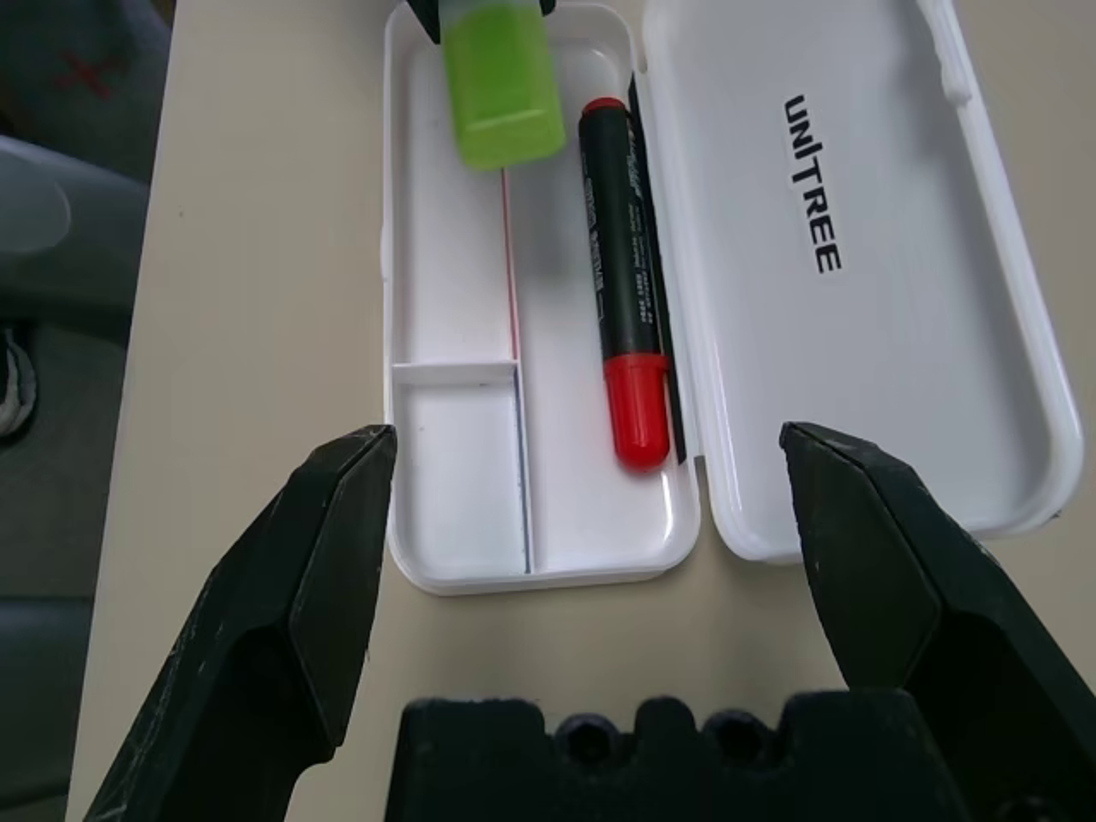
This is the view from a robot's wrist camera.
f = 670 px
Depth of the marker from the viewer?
19.9 centimetres
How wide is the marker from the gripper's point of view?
1.7 centimetres
